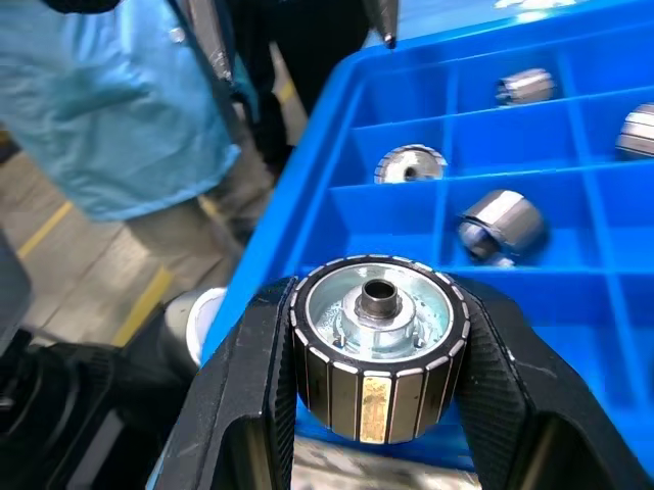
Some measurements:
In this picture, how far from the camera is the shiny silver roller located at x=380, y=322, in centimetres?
7.5
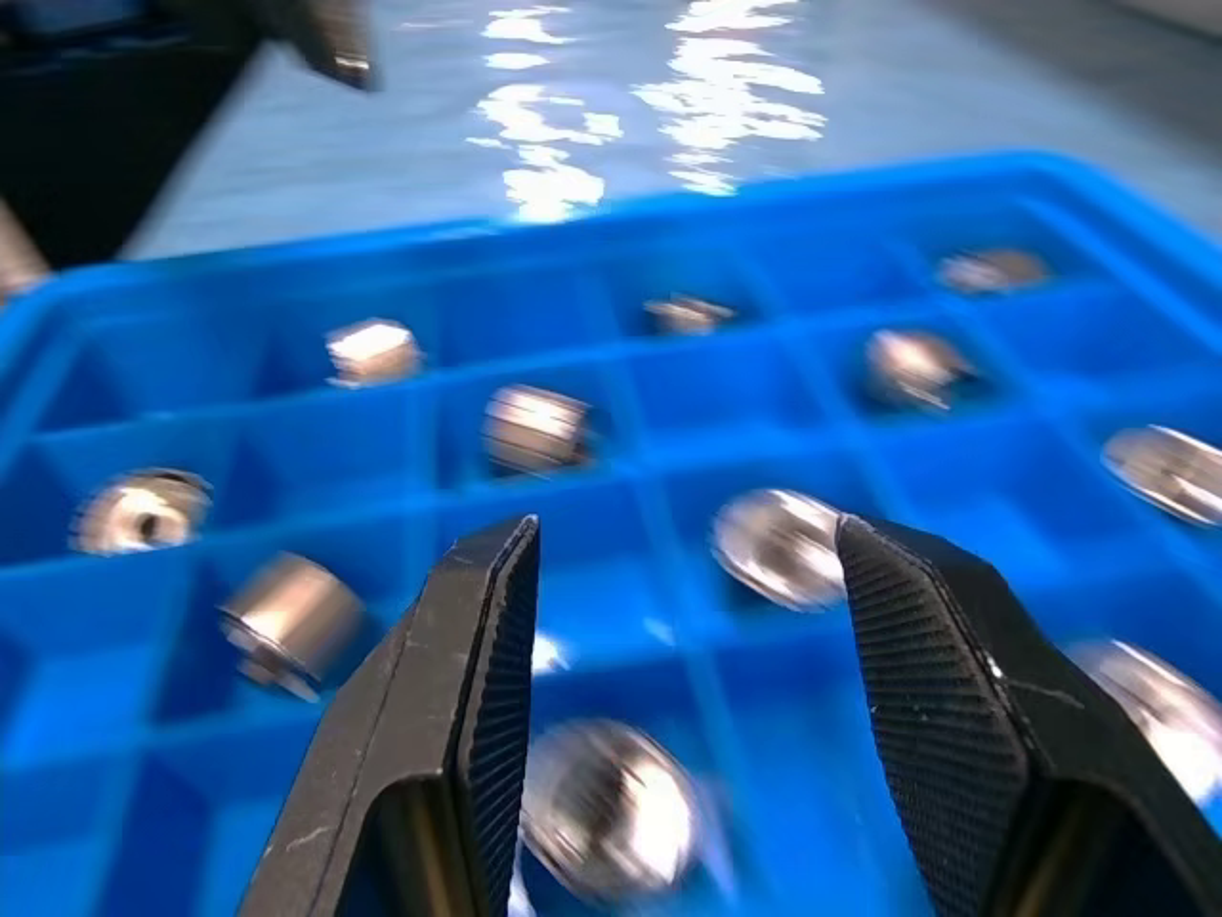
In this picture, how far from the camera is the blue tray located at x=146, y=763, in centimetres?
13.9
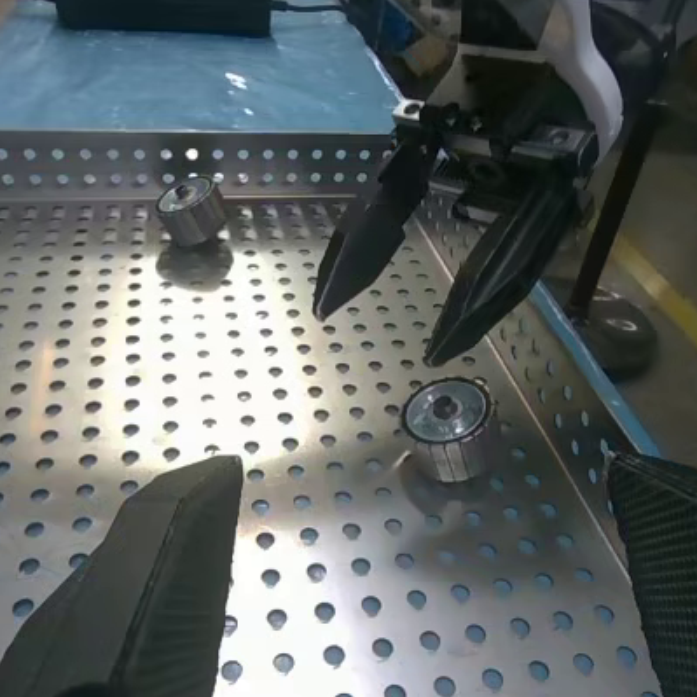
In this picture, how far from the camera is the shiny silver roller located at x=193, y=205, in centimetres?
35.5
